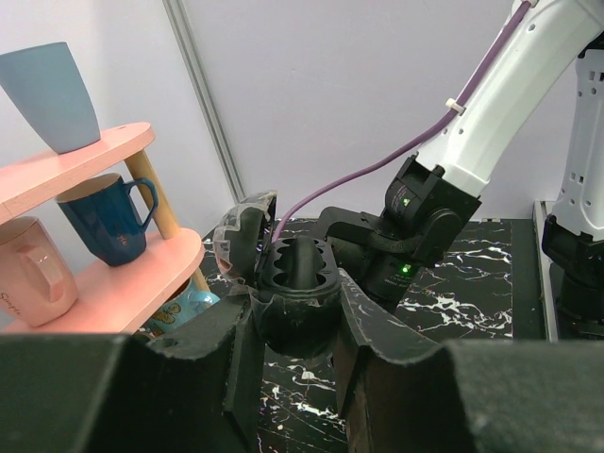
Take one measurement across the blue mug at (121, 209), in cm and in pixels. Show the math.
Physical span ≈ 11.0 cm
Edges: (81, 237), (154, 188)
Span in pixels = √((154 - 81)² + (237 - 188)²) = 88 px
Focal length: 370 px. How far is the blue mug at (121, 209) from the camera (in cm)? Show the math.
Depth = focal length · physical span / span in pixels = 370 · 11.0 / 88 = 46.2 cm
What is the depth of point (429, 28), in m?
0.66
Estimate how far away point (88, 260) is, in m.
0.66
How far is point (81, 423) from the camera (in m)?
0.03
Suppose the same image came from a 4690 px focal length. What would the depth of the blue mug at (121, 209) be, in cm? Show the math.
Depth = focal length · physical span / span in pixels = 4690 · 11.0 / 88 = 586.2 cm
